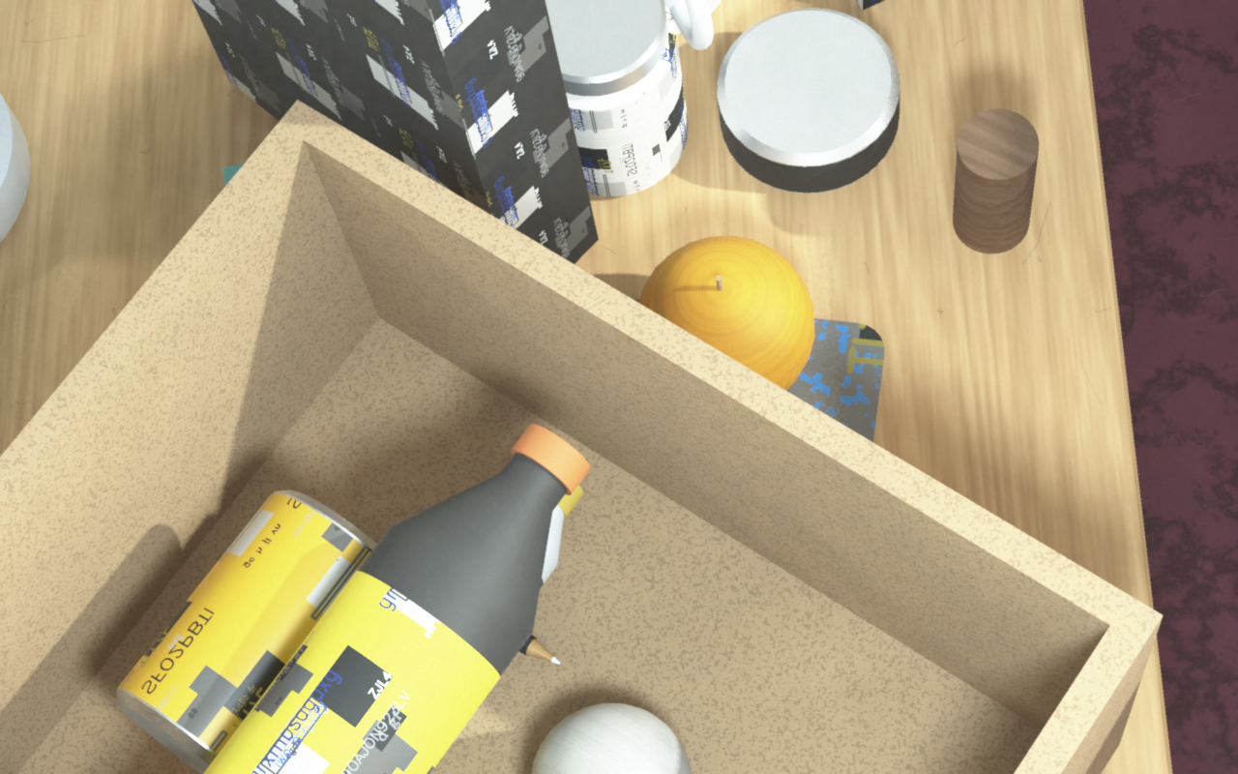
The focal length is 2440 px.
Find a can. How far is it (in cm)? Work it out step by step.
Pixel: (809, 100)
Edges: (718, 100), (899, 100)
Span in the image = 899 - 718 = 181 px
Actual span ≈ 8.3 cm
Distance from the camera = focal length × actual span / span in the image = 2440 × 8.3 / 181 = 111.9 cm
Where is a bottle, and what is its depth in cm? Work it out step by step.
Pixel: (415, 631)
Edges: (349, 581), (491, 688)
Span in the image = √((491 - 349)² + (688 - 581)²) = 178 px
Actual span ≈ 6.8 cm
Distance from the camera = focal length × actual span / span in the image = 2440 × 6.8 / 178 = 93.2 cm
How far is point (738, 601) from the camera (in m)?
1.064
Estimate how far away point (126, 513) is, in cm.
102.3
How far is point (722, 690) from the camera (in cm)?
104.8
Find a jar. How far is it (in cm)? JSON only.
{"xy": [621, 90], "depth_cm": 107.1}
